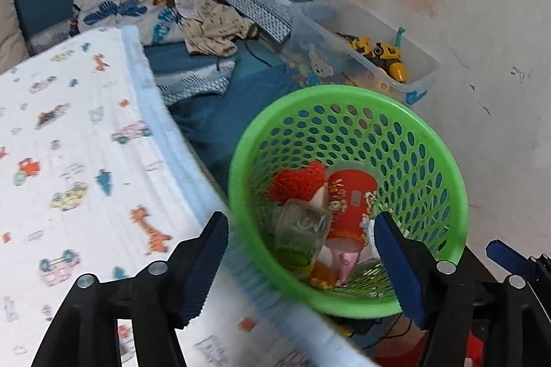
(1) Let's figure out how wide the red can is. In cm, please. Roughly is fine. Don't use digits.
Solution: Six centimetres
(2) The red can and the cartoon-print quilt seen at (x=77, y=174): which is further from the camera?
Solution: The red can
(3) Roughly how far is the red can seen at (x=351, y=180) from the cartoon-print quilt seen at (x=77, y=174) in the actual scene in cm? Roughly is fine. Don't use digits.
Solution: Thirty-four centimetres
